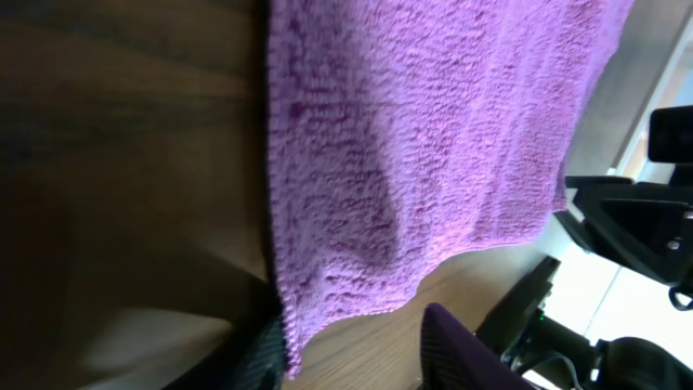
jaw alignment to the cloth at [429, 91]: 2 cm right; 5 cm up
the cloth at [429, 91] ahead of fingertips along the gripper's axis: 4 cm
